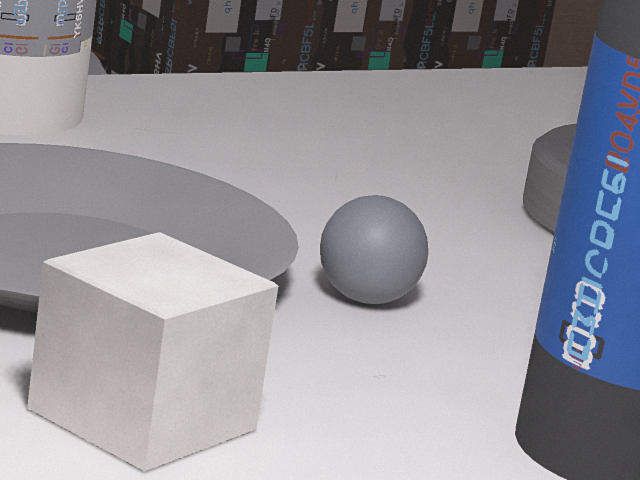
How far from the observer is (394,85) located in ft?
3.765

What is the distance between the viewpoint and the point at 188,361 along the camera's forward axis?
625 mm

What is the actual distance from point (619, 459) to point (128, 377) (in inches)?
6.75

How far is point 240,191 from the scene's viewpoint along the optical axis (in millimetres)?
845

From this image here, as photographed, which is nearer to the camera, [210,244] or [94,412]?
[94,412]

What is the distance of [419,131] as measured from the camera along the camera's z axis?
1061 millimetres

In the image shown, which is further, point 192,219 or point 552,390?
point 192,219

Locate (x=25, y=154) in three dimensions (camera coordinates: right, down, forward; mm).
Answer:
(-131, -38, 857)

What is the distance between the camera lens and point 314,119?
41.43 inches

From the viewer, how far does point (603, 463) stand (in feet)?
2.172

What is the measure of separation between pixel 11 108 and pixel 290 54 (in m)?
1.789

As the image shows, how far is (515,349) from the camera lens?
30.62 inches

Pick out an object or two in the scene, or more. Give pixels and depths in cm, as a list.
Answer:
- block [150,348]: 61.4 cm

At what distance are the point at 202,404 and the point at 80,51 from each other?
1.181ft

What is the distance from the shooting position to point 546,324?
673 mm

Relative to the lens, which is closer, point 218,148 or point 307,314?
point 307,314

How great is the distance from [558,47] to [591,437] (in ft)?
15.186

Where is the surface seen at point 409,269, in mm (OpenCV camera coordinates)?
(36, 12, 782)
